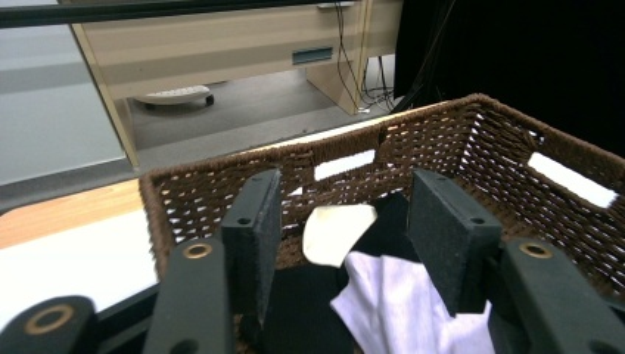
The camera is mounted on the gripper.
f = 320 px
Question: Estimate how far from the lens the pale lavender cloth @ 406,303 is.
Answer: Around 255 millimeters.

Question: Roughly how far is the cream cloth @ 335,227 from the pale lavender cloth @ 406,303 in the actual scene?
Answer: Around 108 millimeters.

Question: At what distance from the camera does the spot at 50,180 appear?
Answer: Around 1307 millimeters.

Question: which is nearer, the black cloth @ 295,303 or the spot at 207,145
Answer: The black cloth @ 295,303.

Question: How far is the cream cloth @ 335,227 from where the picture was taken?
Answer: Around 338 millimeters.

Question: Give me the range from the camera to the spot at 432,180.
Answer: Around 94 millimeters.

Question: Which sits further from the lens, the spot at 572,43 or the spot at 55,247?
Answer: The spot at 572,43.

